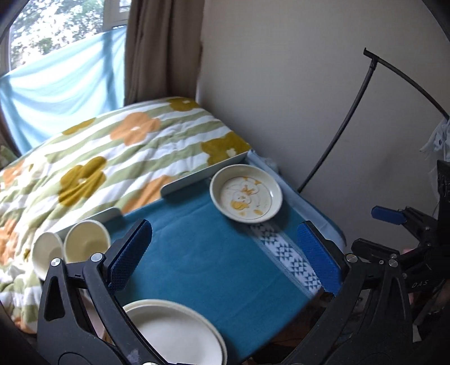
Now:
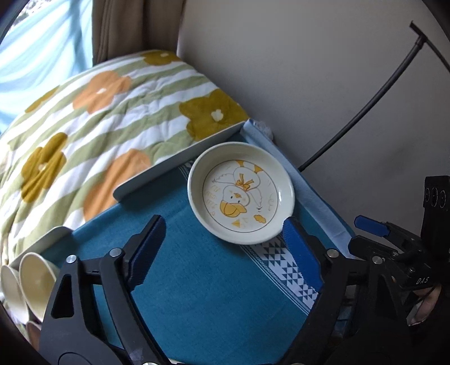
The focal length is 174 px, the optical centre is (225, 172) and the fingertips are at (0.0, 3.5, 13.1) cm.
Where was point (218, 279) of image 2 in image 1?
[228, 249]
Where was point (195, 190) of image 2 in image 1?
[215, 192]
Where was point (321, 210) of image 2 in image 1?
[304, 207]
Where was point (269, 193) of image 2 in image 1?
[265, 197]
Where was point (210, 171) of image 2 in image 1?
[224, 183]
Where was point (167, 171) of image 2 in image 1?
[196, 181]
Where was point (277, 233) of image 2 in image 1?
[269, 220]
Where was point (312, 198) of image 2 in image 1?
[297, 198]
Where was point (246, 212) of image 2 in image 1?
[248, 207]
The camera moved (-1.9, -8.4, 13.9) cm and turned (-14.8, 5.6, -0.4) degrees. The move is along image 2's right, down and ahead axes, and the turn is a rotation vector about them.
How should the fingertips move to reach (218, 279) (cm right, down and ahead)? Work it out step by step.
Same point in image 1: (228, 249)
Lens distortion: too large to triangulate
Estimated depth ≈ 21.1 cm
Right of the camera ≈ -0.9 cm
Down from the camera ≈ 15.3 cm
Offset = (right, down, depth) - fingertips = (-0.9, 15.3, 21.1) - (0.0, 3.5, 13.1) = (-0.9, 11.8, 8.0) cm
Between the fingers? no
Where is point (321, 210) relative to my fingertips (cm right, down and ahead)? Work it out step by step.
Same point in image 1: (304, 207)
Lens distortion: noticeable, but triangulation still works here
With the camera's turn undone = (304, 207) rotated by (14.8, -5.6, 0.4) degrees = (283, 162)
Shift in y = 162 - 210 = -48 px
Pixels from centre = 162 - 172 = -10 px
Depth = (focal length × move down - pixels from centre × move ahead) / shift = (174 × (-8.4) - (-10) × 13.9) / (-48) = (-1461.6 - (-139)) / (-48) = -1322.6 / (-48) = 27.6 cm
Right of the camera ≈ 17.6 cm
Down from the camera ≈ 6.9 cm
Offset = (right, down, depth) - fingertips = (17.6, 6.9, 27.6) - (0.0, 3.5, 13.1) = (17.6, 3.4, 14.5) cm
Between the fingers? no
